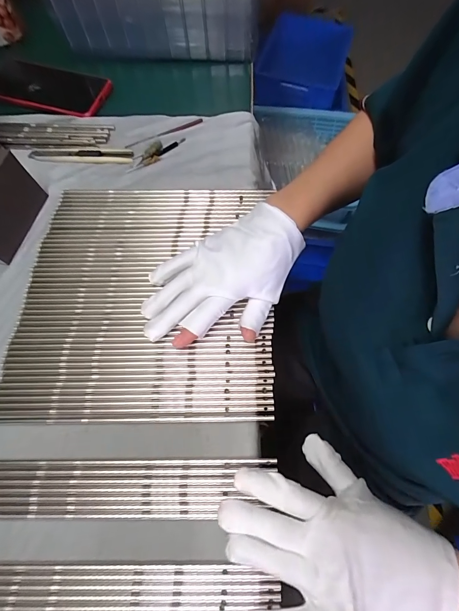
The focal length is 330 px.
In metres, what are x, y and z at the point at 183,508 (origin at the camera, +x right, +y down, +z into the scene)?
(-0.037, 0.164, 0.270)

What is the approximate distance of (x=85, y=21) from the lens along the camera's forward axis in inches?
16.43

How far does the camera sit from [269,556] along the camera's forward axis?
0.243 meters

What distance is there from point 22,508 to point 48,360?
0.391 ft

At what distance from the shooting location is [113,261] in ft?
1.170

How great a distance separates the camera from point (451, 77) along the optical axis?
200mm

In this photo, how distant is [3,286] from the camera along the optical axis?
350 millimetres

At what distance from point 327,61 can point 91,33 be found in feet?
3.505

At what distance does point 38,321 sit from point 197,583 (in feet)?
0.876

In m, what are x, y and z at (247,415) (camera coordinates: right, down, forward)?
(0.017, 0.098, 0.293)

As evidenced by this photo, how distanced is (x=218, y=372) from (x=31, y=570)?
0.661 feet

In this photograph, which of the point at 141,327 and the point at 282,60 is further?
the point at 282,60

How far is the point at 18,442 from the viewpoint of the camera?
0.968ft

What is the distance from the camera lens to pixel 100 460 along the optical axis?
288 mm

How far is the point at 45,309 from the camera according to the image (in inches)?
13.32

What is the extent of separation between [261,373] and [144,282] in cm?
15.3

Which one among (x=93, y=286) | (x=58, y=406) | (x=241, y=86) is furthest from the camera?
(x=241, y=86)

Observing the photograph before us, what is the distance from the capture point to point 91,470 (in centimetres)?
28.4

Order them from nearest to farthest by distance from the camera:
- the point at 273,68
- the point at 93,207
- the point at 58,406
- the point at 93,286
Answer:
the point at 58,406
the point at 93,286
the point at 93,207
the point at 273,68

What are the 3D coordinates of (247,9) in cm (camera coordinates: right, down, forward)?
(2.5, -39.6, 42.3)

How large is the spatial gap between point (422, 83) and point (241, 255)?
0.189 meters

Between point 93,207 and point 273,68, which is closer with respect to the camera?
point 93,207

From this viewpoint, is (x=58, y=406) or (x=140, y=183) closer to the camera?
(x=58, y=406)
